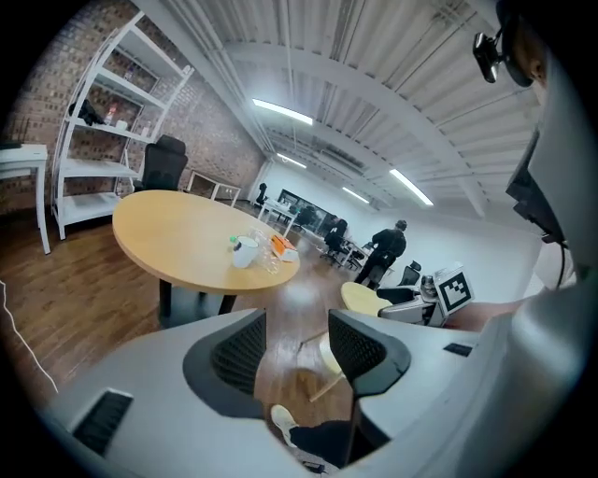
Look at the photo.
Is the camera more than 0.18 metres away from the point near (246, 251)? Answer: yes
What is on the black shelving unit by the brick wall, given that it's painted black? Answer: The shelving is white, with a few small items on it.
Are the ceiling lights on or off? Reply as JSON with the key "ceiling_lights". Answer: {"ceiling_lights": "on"}
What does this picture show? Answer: A fisheye view of a workshop-like office with a round wooden table, white shelves against a brick wall, and people in dark clothes further back, with gripper jaws in the foreground.
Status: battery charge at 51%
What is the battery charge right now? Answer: The battery charge is at 51%.
Camera distance of the point at (236, 223)? Answer: approx. 0.87 metres
Depth check: which is nearer the camera, the point at (294, 266) or the point at (309, 145)? Answer: the point at (294, 266)
